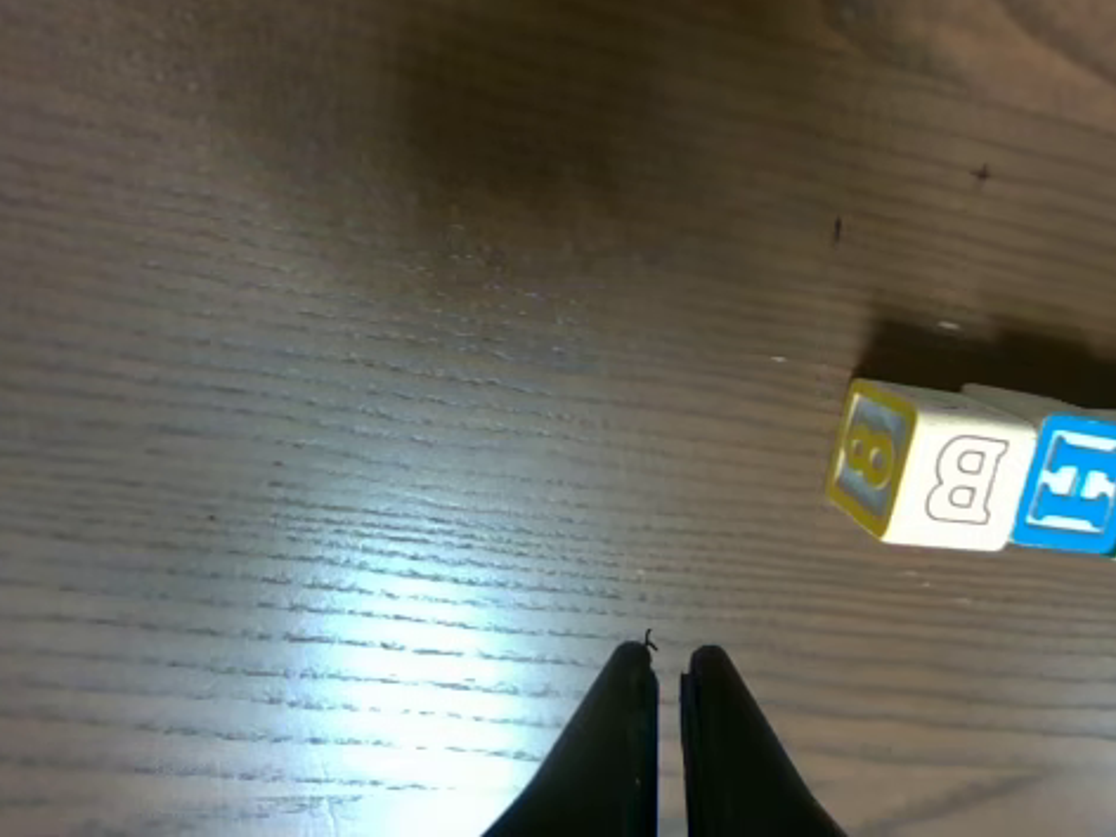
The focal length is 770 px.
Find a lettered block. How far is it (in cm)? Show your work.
Pixel: (935, 455)
Opposite edges: (837, 447), (1019, 491)
Size in the image = √((1019 - 837)² + (491 - 447)²) = 187 px
Physical size ≈ 4.0 cm
Depth = focal length × physical size / size in the image = 770 × 4.0 / 187 = 16.5 cm
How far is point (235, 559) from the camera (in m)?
0.155
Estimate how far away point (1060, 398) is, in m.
0.200
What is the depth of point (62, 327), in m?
0.137
